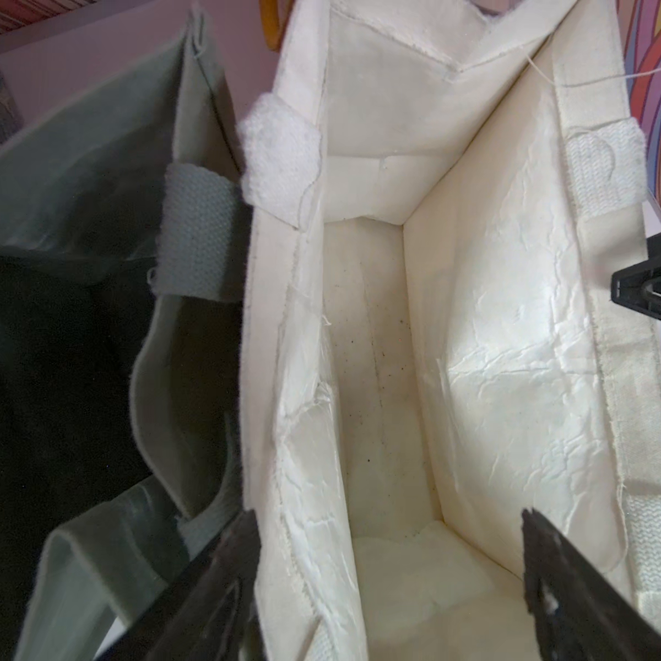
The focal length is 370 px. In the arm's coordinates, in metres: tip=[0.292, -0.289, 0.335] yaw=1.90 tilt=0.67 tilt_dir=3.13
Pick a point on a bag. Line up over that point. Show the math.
Bag: pixel (455, 389)
Going straight down, the gripper lands at: (341, 468)
Error right in the picture ≈ 0.102 m
Error up in the picture ≈ 0.034 m
Picture right, in the arm's axes = (cos(yaw), sin(yaw)) = (cos(1.90), sin(1.90)) = (-0.323, 0.946)
Picture up, in the arm's axes = (-sin(yaw), cos(yaw)) = (-0.946, -0.323)
Move = error right × picture right + error up × picture up = 0.102 × (-0.323, 0.946) + 0.034 × (-0.946, -0.323) = (-0.065, 0.086) m
Goal = tip + move = (0.292, -0.289) + (-0.065, 0.086) = (0.227, -0.203) m
Length of the move = √((-0.065)² + 0.086²) = 0.108 m
Lined up before moving (within 0.02 m)? 0.108 ≥ 0.02, so no
